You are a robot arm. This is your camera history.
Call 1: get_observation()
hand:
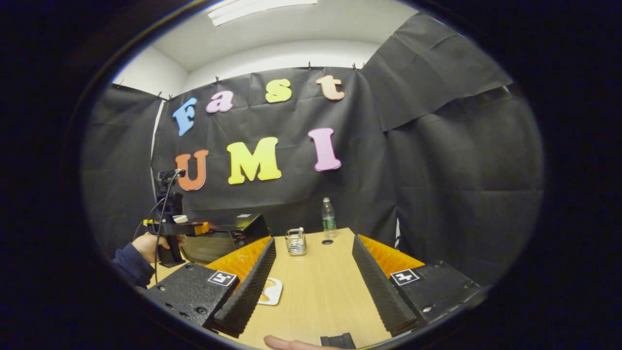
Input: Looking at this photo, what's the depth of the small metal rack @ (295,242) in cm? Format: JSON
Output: {"estimate_cm": 58}
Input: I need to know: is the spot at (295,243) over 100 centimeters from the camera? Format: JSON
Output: {"estimate": false}
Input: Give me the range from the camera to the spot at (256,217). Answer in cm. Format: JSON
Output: {"estimate_cm": 56}
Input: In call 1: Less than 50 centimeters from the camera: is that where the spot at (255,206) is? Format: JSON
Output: {"estimate": false}
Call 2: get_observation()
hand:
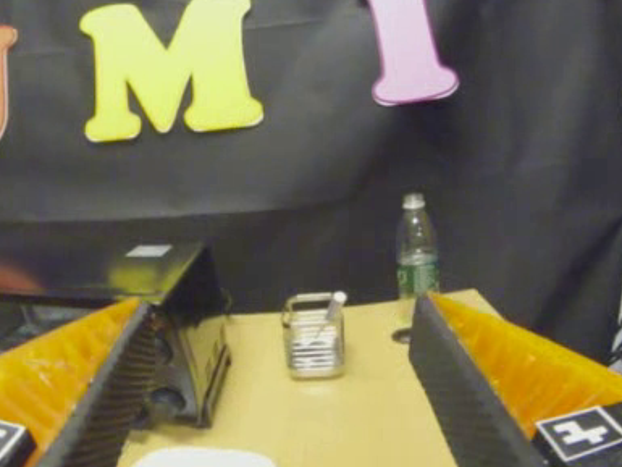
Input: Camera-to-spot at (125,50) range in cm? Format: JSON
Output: {"estimate_cm": 92}
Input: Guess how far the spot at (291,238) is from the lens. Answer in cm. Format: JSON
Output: {"estimate_cm": 98}
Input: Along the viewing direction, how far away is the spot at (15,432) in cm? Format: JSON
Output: {"estimate_cm": 8}
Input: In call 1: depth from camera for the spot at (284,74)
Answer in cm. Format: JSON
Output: {"estimate_cm": 105}
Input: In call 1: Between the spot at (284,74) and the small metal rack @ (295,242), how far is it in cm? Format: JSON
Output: {"estimate_cm": 139}
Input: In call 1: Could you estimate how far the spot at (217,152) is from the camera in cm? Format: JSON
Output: {"estimate_cm": 92}
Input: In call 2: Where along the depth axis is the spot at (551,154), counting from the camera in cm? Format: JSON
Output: {"estimate_cm": 94}
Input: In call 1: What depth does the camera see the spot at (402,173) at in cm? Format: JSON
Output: {"estimate_cm": 86}
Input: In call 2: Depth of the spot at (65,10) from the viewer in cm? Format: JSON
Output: {"estimate_cm": 89}
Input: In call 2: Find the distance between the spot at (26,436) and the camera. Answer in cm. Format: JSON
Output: {"estimate_cm": 8}
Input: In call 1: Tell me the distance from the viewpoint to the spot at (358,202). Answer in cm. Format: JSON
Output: {"estimate_cm": 95}
